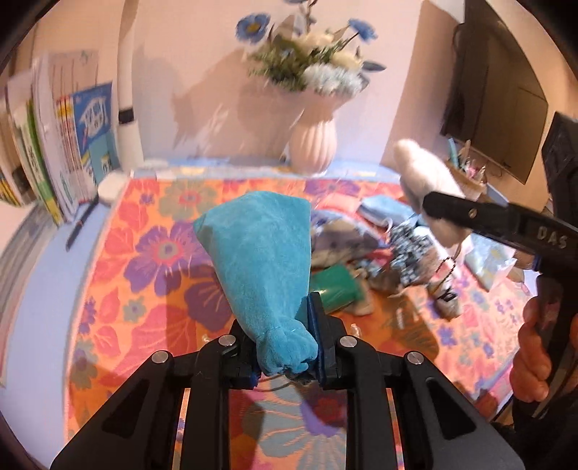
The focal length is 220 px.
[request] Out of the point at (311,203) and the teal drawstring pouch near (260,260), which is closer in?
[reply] teal drawstring pouch near (260,260)
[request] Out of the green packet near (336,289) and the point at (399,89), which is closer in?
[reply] green packet near (336,289)
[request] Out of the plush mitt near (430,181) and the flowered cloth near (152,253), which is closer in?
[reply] plush mitt
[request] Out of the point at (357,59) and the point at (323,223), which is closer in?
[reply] point at (323,223)
